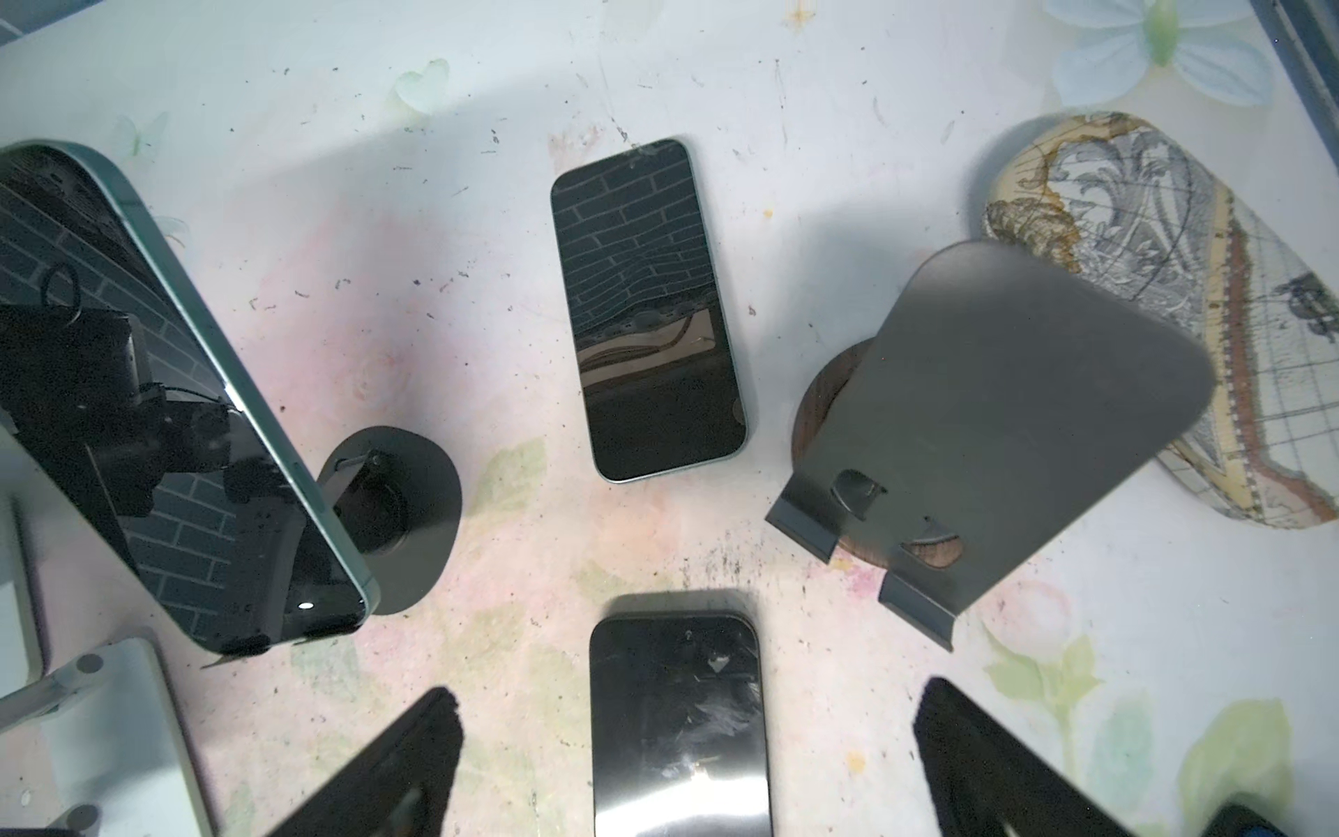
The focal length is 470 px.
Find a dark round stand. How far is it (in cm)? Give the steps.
Location: (397, 507)
Edge pixels: (366, 428), (433, 585)
Apparent size = sqrt((433 - 366)^2 + (585 - 428)^2) = 171 px
Physical size ≈ 8.3 cm
Distance from the camera = focal length * physical size / apparent size = 470 * 8.3 / 171 = 22.8 cm
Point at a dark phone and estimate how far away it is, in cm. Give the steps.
Location: (639, 277)
Edge pixels: (611, 157), (675, 468)
Apparent size = sqrt((675 - 611)^2 + (468 - 157)^2) = 318 px
Physical size ≈ 14.7 cm
Distance from the camera = focal length * physical size / apparent size = 470 * 14.7 / 318 = 21.7 cm
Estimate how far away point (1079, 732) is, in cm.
17.9
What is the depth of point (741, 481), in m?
0.211
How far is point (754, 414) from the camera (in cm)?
21.4
